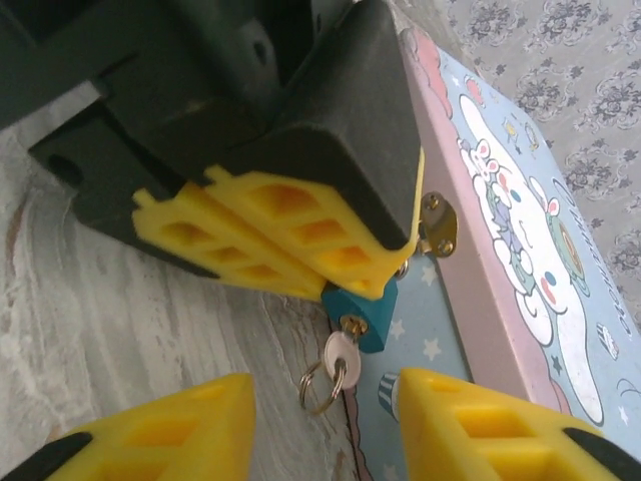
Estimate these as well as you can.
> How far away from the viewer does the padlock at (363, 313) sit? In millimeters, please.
110
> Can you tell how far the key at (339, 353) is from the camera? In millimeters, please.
126
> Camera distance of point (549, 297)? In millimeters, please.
134
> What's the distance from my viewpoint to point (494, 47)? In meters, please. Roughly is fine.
0.51
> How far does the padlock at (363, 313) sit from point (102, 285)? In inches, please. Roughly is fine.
3
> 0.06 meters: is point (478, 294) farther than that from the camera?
yep
